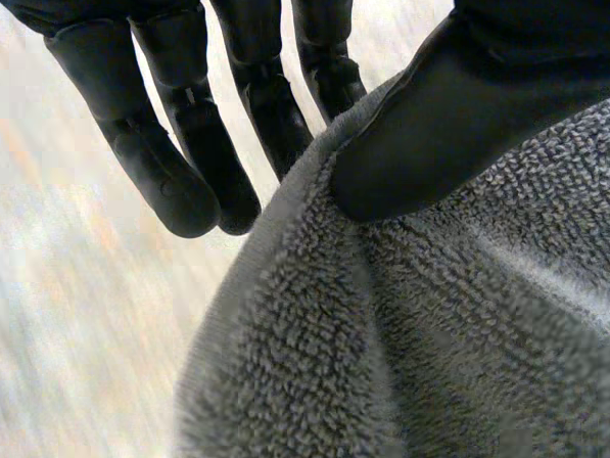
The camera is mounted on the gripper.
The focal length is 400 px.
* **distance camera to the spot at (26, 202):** 523 millimeters
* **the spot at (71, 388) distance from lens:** 511 millimeters
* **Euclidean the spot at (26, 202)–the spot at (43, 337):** 178 millimeters
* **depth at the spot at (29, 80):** 536 millimeters
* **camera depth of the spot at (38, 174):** 529 millimeters
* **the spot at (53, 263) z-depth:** 522 millimeters
